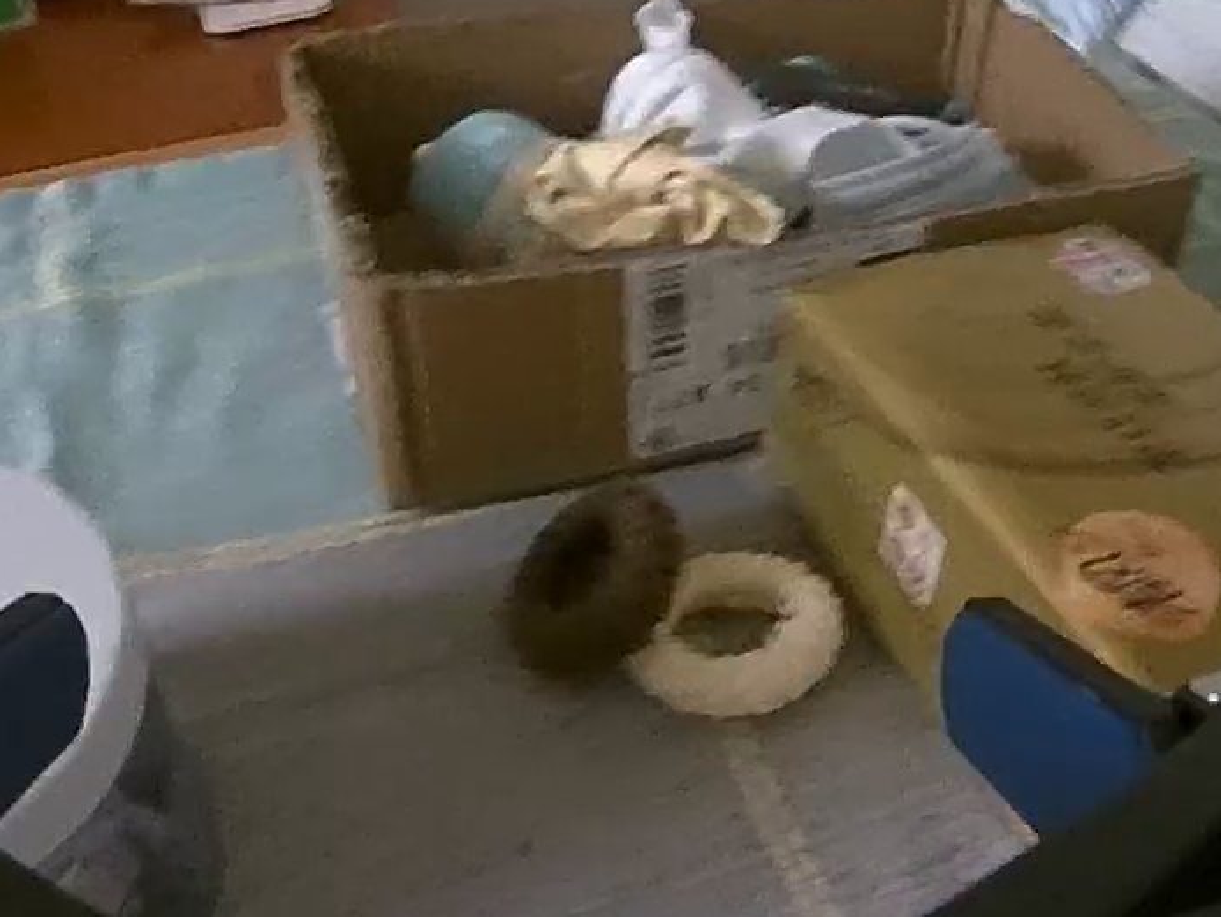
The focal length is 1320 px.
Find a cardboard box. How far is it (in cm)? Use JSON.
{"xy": [1044, 430], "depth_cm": 23.5}
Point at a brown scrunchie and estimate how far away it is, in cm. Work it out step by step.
Pixel: (595, 579)
Edges: (538, 673), (653, 490)
Span in pixels = √((653 − 538)² + (673 − 490)²) = 216 px
True span ≈ 4.5 cm
Distance from the camera = focal length × true span / span in pixels = 1320 × 4.5 / 216 = 27.5 cm
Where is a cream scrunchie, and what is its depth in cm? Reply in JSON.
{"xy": [702, 683], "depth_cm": 25.3}
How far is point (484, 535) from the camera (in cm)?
30.7
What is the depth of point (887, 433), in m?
0.252
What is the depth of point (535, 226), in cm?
33.1
